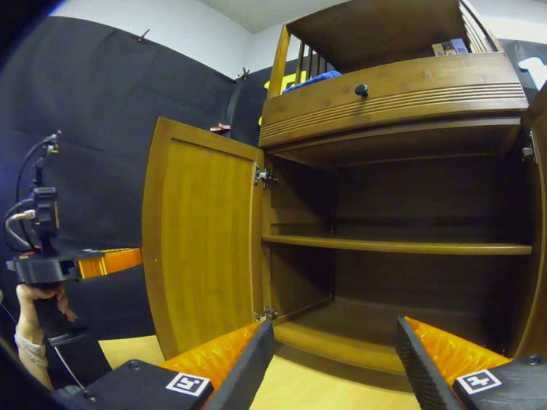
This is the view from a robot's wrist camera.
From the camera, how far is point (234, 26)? Approx. 66 in
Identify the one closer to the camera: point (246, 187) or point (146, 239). Point (146, 239)
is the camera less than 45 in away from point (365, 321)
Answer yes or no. Yes
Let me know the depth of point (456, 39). Approx. 17 in
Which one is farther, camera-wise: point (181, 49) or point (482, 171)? Point (181, 49)
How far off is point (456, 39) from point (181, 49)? Approx. 64 in
